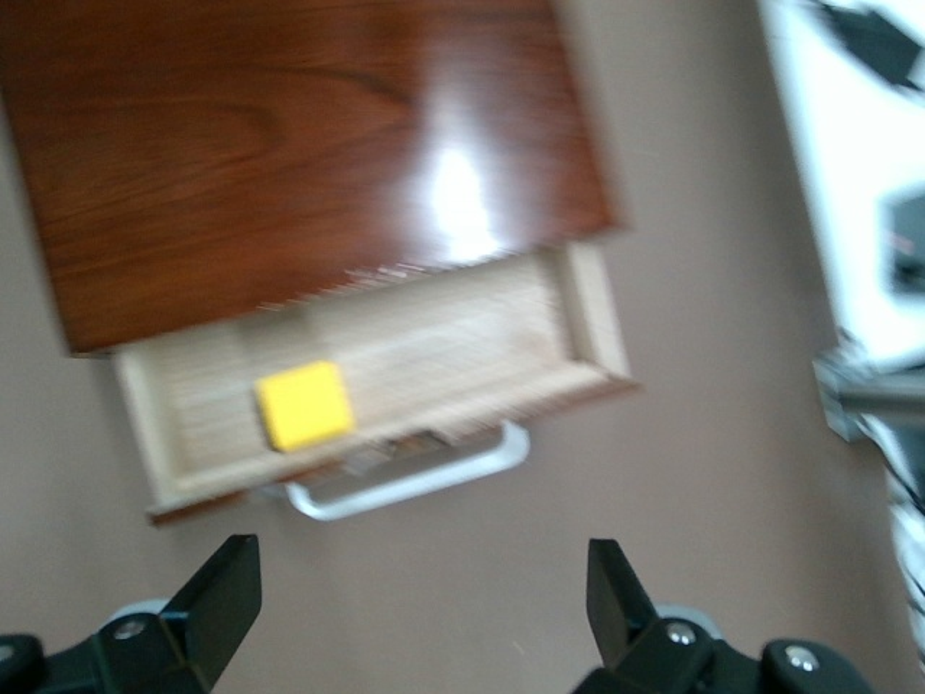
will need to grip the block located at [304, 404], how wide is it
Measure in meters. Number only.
0.060

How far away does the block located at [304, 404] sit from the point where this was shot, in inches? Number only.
15.4

